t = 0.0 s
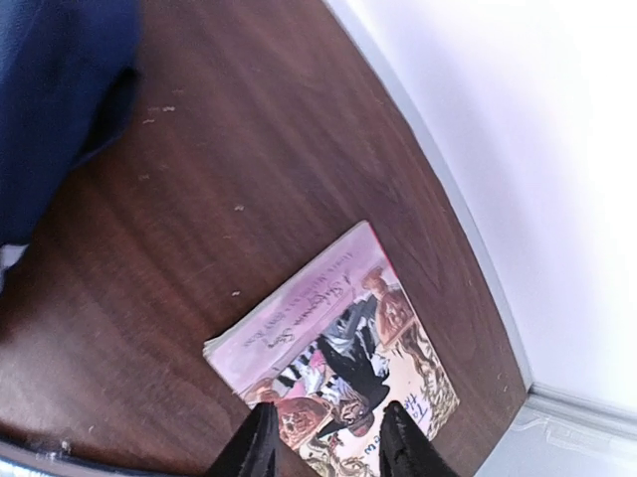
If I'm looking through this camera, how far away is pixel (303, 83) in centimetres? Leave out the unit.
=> 20.4
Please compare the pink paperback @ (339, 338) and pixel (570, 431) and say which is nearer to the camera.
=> pink paperback @ (339, 338)
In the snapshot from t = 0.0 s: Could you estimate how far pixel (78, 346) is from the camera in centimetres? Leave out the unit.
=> 14.0
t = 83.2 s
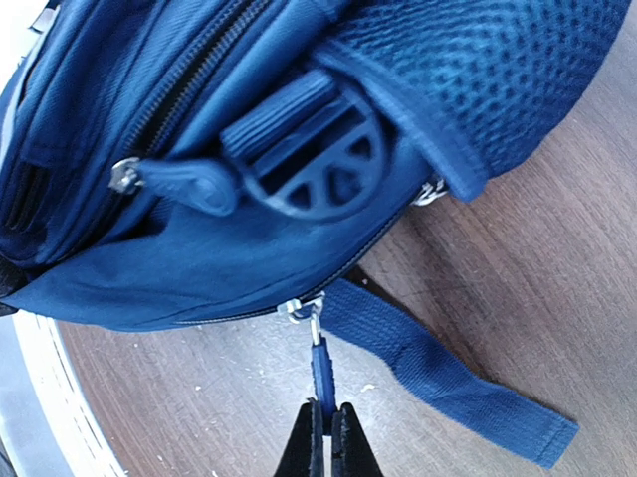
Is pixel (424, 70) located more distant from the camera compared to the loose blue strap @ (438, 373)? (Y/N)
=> N
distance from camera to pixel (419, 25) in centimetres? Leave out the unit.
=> 6.2
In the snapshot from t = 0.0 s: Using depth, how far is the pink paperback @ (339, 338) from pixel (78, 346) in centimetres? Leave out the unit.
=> 15.7
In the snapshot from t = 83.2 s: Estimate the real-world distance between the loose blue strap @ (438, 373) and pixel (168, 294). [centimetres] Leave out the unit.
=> 10.6
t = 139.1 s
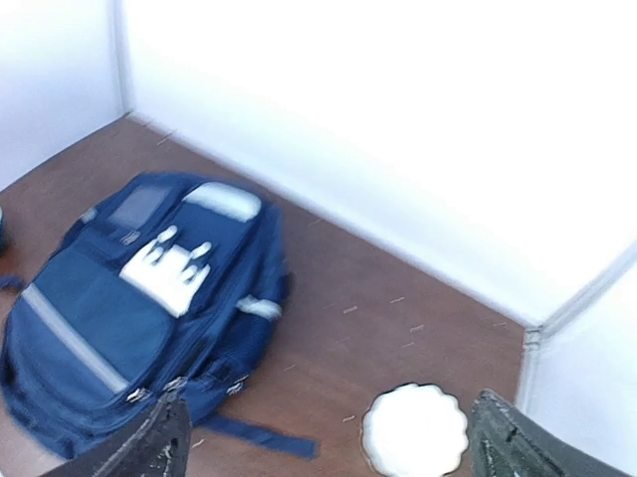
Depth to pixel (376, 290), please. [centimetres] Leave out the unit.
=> 56.0
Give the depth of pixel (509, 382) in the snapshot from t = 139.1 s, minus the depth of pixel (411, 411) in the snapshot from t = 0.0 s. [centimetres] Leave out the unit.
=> 23.2
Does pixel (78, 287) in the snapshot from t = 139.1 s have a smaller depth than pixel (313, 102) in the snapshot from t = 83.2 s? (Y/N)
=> N
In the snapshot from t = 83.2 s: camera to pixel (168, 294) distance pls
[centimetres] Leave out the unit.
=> 8.8
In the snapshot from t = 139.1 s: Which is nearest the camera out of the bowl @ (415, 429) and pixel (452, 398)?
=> bowl @ (415, 429)
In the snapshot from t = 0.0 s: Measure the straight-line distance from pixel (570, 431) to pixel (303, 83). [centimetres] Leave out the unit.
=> 50.3
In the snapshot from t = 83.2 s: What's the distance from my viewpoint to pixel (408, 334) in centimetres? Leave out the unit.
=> 13.5
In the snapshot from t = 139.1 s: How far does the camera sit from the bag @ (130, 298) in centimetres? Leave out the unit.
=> 34.5
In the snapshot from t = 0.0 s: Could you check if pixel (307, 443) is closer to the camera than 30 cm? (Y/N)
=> Y
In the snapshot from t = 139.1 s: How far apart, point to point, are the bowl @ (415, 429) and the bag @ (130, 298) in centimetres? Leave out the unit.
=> 38.4
